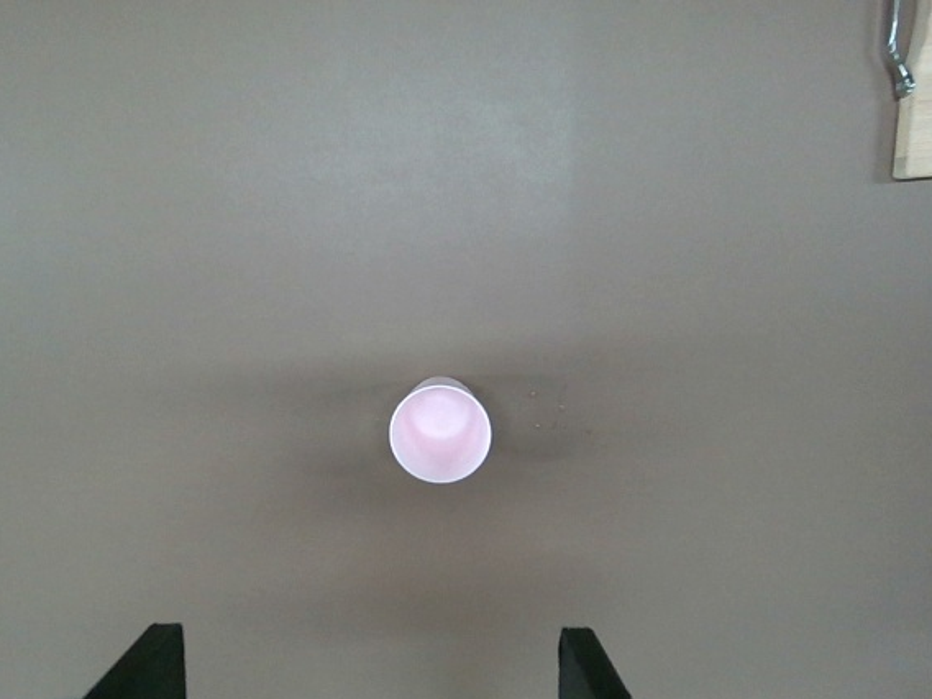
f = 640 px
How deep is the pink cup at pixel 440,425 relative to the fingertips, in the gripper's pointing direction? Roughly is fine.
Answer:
Something like 15 in.
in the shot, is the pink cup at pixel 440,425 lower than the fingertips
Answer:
No.
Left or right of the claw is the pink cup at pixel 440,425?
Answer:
The answer is right.
